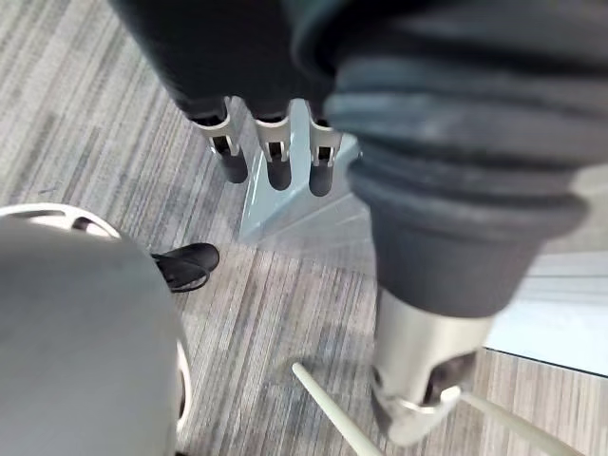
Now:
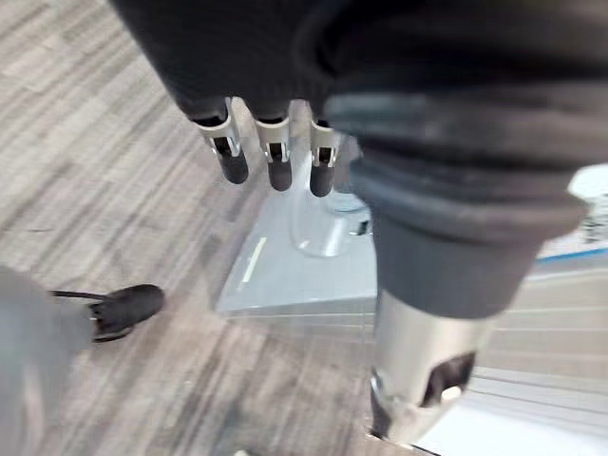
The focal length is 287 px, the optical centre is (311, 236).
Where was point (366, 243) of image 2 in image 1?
hidden
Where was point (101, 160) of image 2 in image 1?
[80, 105]
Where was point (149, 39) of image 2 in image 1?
on the gripper
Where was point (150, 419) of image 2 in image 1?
[204, 345]
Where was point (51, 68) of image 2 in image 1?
[4, 19]
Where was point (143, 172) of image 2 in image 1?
[126, 108]
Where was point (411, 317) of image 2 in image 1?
on the gripper
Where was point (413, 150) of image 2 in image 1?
on the gripper
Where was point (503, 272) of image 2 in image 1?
on the gripper
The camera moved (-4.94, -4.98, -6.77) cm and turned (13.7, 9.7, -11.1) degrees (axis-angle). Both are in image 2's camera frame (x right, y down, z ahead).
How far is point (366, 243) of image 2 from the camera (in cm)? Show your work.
In image 1: hidden, so can't triangulate
Depth by eye ≈ 28.3 cm
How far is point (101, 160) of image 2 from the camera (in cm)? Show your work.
In image 1: (80, 105)
Lens distortion: small
Without the rotation = (80, 105) rotated by (-13.7, -9.7, 11.1) degrees = (44, 120)
Parallax in x = 44 − 101 = -57 px
Pixels from centre = 44 − 311 = -267 px
Depth = (focal length × move right − pixels from centre × move ahead) / parallax = (287 × (-4.94) − (-267) × (-6.77)) / (-57) = (-1417.78 − 1807.59) / (-57) = -3225.37 / (-57) = 56.6 cm
